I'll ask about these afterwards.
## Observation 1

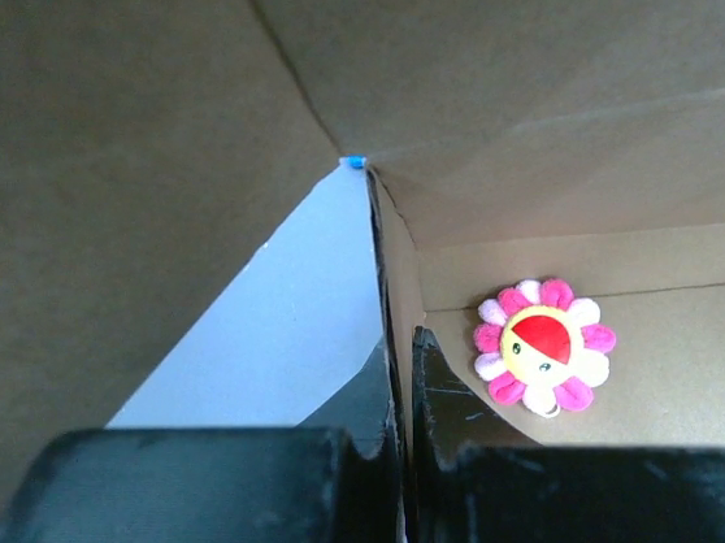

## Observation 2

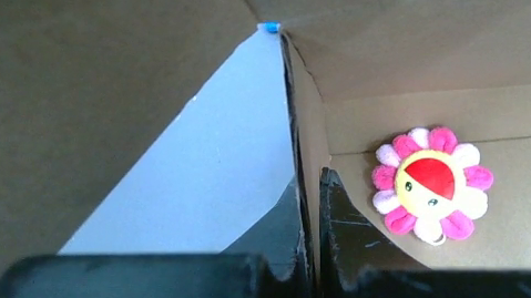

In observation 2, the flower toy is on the right.
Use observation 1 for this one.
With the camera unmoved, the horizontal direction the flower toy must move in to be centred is left.
